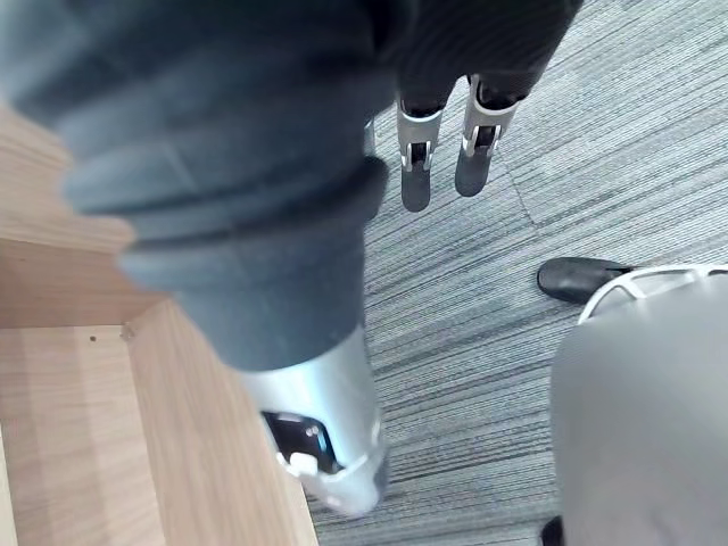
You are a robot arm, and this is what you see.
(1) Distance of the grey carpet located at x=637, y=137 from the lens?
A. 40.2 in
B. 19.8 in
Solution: B
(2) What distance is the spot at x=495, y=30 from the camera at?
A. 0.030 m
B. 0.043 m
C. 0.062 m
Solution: C
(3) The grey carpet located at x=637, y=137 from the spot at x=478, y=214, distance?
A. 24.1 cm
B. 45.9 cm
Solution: A
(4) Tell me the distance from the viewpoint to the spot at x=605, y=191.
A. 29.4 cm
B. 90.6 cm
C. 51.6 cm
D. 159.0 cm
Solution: C
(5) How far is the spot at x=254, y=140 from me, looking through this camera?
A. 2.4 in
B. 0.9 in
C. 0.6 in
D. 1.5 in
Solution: D
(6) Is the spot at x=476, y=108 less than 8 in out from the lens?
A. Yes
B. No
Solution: A
